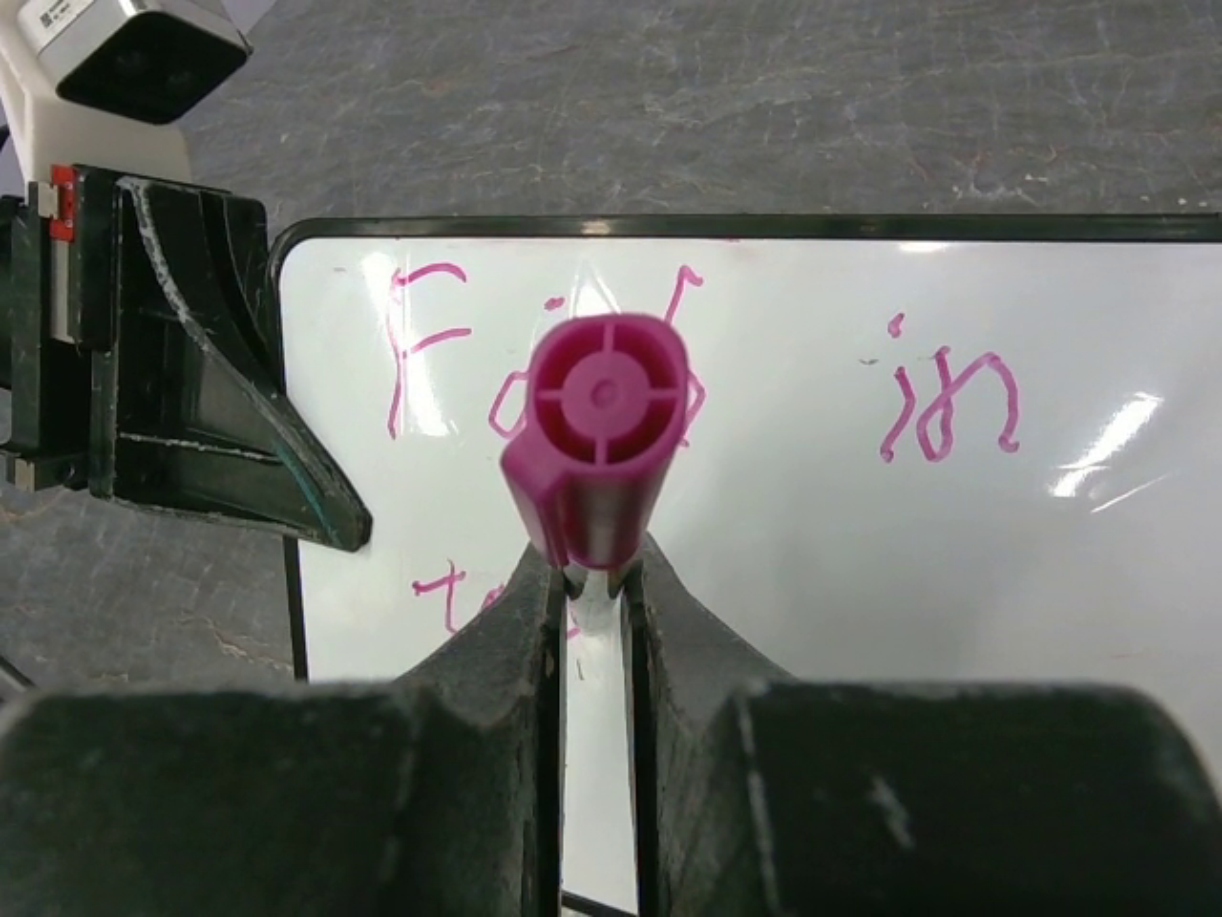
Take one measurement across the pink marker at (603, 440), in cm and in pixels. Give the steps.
Actual size ≈ 1.3 cm
Edges: (526, 417), (670, 461)
Size in the image = √((670 − 526)² + (461 − 417)²) = 151 px
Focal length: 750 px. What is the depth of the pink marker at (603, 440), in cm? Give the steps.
Distance = focal length × actual size ÷ size in the image = 750 × 1.3 ÷ 151 = 6.5 cm
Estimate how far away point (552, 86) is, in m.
0.48
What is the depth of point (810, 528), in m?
0.18
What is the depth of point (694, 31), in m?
0.47
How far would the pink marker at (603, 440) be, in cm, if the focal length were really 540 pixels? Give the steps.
Distance = focal length × actual size ÷ size in the image = 540 × 1.3 ÷ 151 = 4.6 cm
